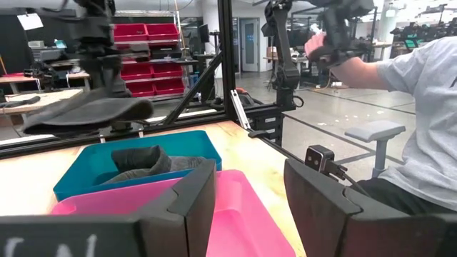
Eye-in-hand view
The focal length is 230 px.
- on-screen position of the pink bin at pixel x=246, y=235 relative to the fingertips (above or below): Below
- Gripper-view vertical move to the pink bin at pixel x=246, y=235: Down
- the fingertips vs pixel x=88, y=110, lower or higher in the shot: Lower
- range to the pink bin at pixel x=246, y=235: 32 centimetres
